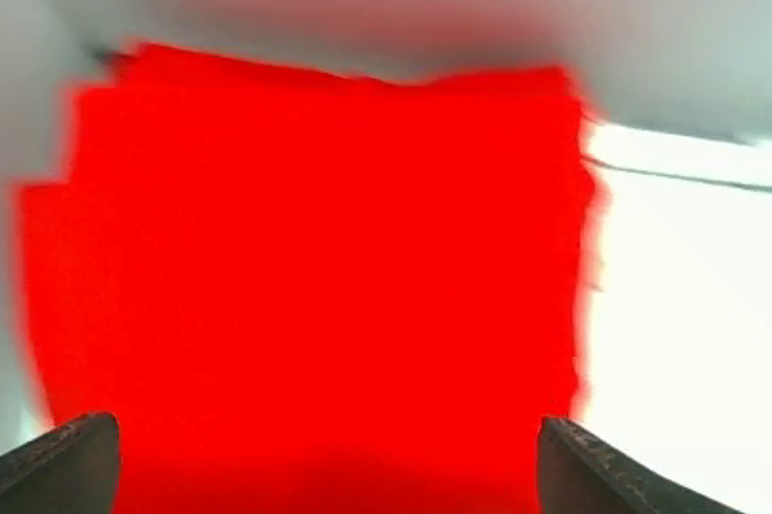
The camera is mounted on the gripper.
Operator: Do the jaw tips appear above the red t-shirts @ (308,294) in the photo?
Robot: no
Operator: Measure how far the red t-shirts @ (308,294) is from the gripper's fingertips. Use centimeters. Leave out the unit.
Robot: 18.9
